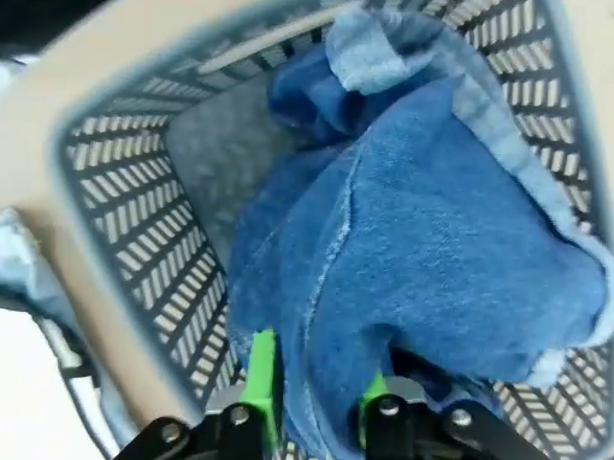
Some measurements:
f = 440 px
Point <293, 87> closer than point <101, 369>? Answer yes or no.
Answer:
Yes.
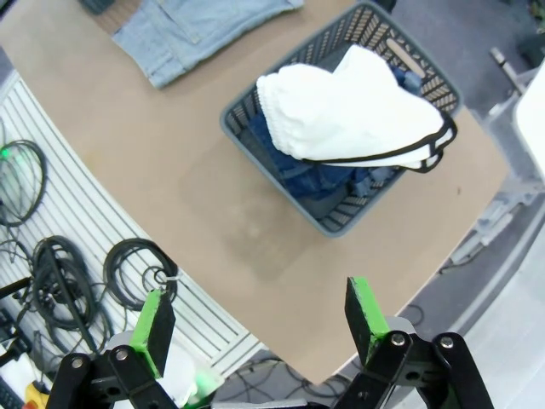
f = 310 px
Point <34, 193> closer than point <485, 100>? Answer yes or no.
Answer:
Yes.
